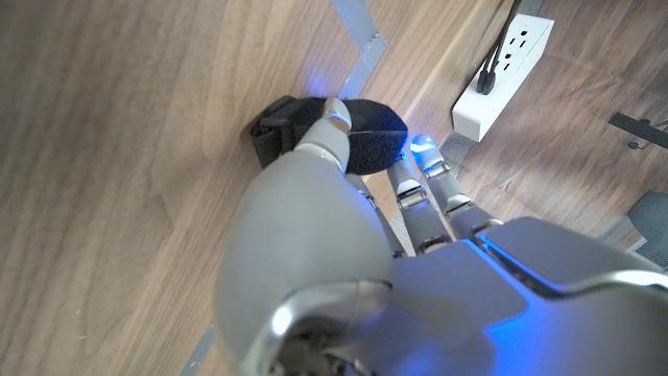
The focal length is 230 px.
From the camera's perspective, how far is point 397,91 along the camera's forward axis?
223 millimetres

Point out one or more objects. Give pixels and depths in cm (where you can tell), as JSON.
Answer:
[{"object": "dark strap", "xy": [359, 141]}, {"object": "white power strip", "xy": [504, 68], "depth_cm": 30.7}]

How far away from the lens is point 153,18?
0.088m

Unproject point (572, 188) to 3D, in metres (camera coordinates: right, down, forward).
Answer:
(0.349, -0.015, 0.340)

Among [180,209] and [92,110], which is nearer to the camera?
[92,110]

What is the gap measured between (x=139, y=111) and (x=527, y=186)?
1.550ft

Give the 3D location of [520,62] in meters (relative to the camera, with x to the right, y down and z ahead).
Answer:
(0.241, -0.164, 0.300)

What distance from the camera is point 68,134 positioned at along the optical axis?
8.9 centimetres

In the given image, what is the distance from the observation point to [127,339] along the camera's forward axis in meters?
0.160

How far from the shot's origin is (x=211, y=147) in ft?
0.423

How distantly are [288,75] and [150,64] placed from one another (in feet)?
0.218

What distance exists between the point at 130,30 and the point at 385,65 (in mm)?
164

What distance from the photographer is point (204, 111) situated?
117 millimetres

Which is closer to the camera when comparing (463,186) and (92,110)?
(92,110)

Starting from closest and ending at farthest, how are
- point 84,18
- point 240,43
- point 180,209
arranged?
1. point 84,18
2. point 240,43
3. point 180,209

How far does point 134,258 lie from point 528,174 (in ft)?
1.606

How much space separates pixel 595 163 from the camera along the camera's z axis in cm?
34.3

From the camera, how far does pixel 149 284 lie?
0.149 meters
